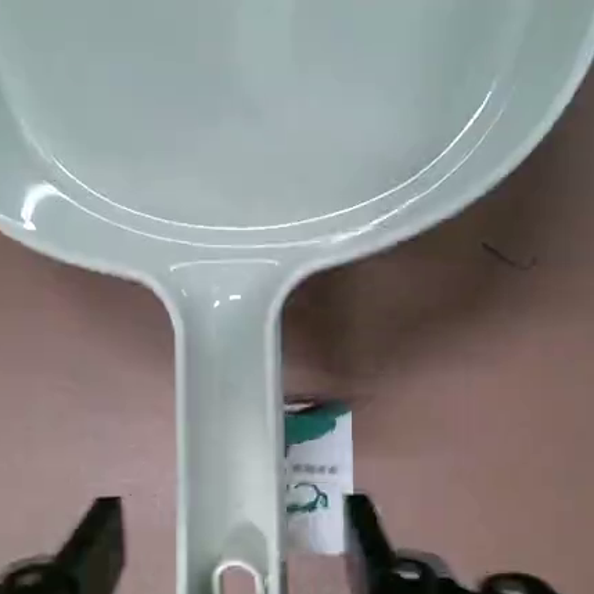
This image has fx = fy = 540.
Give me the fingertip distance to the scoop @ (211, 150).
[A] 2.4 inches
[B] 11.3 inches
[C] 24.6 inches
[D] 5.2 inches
[D] 5.2 inches
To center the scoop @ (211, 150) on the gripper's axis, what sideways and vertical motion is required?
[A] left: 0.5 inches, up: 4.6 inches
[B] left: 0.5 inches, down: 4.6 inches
[A] left: 0.5 inches, up: 4.6 inches
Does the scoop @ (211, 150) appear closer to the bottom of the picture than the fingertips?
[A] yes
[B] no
[B] no
